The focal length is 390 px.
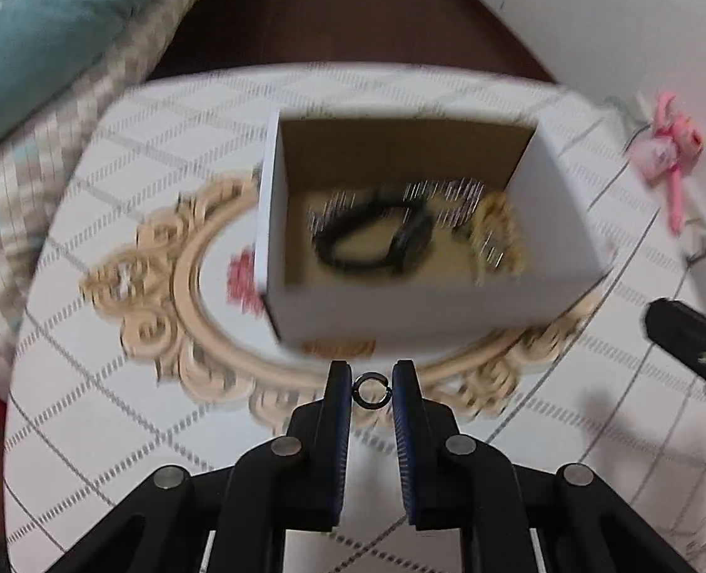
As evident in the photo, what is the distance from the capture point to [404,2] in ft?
4.568

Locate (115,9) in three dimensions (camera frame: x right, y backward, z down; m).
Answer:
(-0.301, -0.312, -0.338)

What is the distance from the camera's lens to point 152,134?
289 mm

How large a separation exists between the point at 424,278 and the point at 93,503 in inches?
9.78

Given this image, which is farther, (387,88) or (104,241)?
(387,88)

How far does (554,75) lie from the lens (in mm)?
1004

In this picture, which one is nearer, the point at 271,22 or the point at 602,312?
the point at 602,312

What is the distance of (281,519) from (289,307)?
0.115 m

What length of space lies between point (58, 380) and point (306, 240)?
0.632 ft

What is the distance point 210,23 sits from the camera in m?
1.222

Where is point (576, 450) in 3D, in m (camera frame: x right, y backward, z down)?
(0.133, -0.188, 0.101)

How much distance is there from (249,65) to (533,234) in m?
1.159

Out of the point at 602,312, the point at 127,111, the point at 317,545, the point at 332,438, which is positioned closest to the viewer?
the point at 332,438

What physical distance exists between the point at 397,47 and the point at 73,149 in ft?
3.909

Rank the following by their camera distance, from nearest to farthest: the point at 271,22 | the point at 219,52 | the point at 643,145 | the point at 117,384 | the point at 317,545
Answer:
the point at 317,545 → the point at 117,384 → the point at 643,145 → the point at 219,52 → the point at 271,22

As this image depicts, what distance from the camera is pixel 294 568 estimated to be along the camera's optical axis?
15.6 cm

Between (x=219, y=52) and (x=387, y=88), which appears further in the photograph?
(x=219, y=52)

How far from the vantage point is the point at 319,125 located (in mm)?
213

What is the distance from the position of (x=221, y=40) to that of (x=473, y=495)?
1.527 metres

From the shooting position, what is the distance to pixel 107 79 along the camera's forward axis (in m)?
0.348

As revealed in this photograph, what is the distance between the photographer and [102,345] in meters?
0.203

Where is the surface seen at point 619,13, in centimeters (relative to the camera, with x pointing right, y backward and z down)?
(68.8, -62.1, -70.7)

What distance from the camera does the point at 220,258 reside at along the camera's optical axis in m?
0.236
